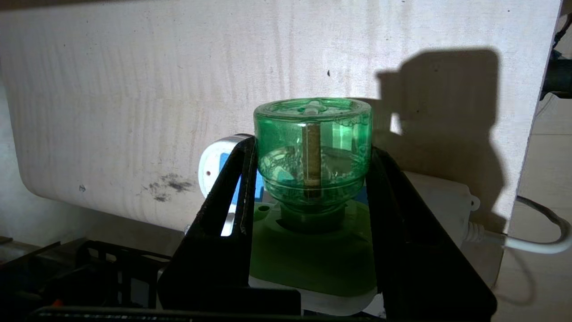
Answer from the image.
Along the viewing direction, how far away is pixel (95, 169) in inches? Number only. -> 11.3
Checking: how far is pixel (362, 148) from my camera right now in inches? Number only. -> 3.6
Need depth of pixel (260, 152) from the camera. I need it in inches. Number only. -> 3.8
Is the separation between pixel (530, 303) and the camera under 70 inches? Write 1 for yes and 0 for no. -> 1
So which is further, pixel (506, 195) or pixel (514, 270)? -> pixel (514, 270)
